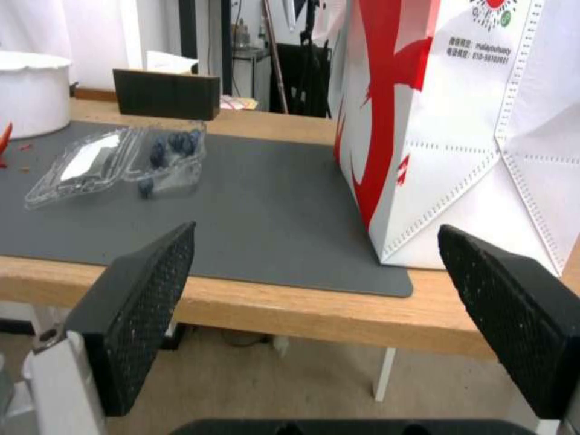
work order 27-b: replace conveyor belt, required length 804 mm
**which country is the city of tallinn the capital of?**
tallinn is the capital of estonia.

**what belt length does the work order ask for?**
the work order asks for a belt length of 804 mm.

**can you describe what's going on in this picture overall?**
an open gripper with two black textured fingers is facing a wooden table with a dark grey mat on it. on the table there's a clear plastic container with small dark blue round items, a white pot-like container on the left, a dark box near the back and a big white and red bag on the right. behind the table there's some clutter, and a bare floor shows underneath.

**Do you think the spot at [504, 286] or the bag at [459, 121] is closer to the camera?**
The spot at [504, 286]

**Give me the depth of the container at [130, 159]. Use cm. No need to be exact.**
41 cm

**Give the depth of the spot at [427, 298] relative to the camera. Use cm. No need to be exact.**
26 cm

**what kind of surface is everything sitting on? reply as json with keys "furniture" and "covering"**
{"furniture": "wooden table", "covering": "dark grey mat"}

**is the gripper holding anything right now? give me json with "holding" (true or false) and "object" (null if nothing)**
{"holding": false, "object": null}

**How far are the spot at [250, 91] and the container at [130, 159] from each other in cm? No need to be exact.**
153 cm

